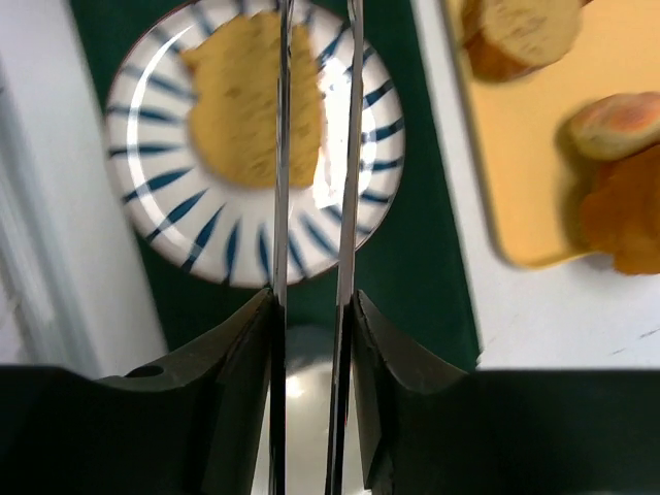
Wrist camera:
Question for the scene: gripper goes 40 centimeters ahead in its facing direction — is the tray @ (537, 180) still beyond it? True or false?
Answer: False
How far is the blue-striped white plate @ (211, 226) from my fingertips (centimeters)?
Answer: The gap between the jaw tips and the blue-striped white plate is about 16.3 centimeters.
What side-to-side motion aligns the claw with the bread @ (617, 126) (centimeters)?
Answer: Relative to the jaws, the side-to-side position of the bread @ (617, 126) is 21.6 centimeters right.
so is the tray @ (537, 180) left of the tool tip or what
True or false?
Answer: False
